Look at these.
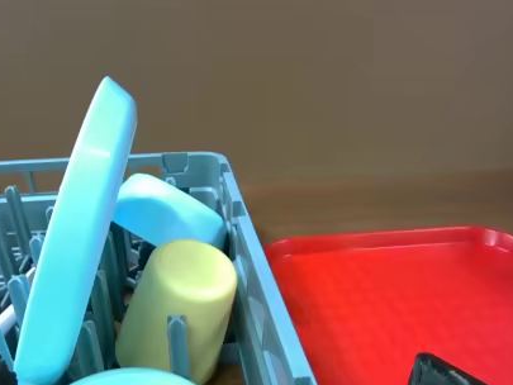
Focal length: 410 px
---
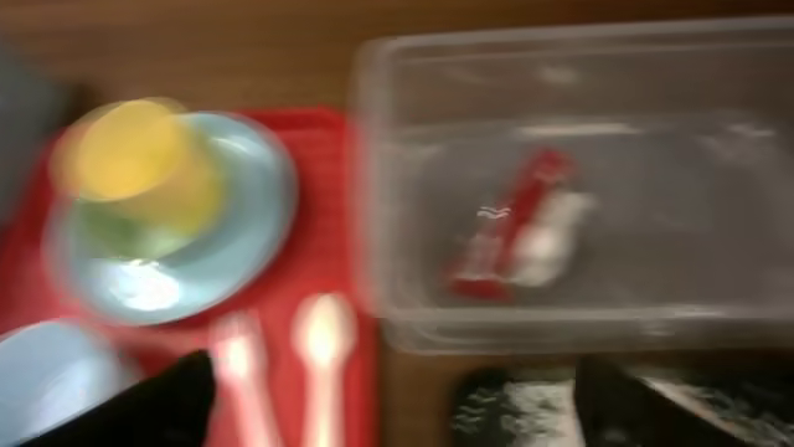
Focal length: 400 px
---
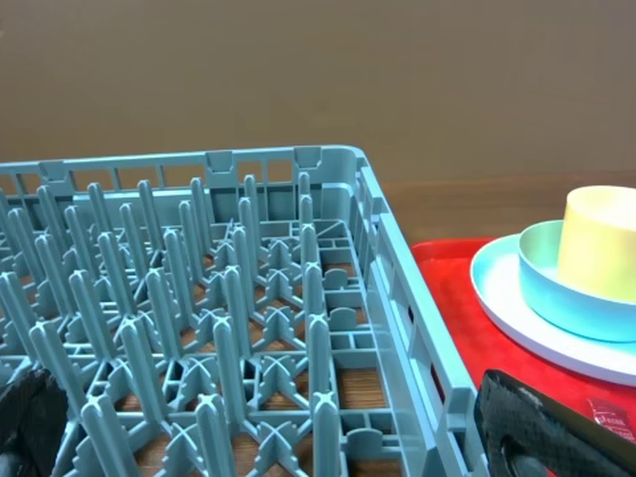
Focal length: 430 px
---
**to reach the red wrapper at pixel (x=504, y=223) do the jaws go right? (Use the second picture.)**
yes

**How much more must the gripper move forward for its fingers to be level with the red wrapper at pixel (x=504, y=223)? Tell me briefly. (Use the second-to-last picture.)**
About 7.1 inches, forward only.

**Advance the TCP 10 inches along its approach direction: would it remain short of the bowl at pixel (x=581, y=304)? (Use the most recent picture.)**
no

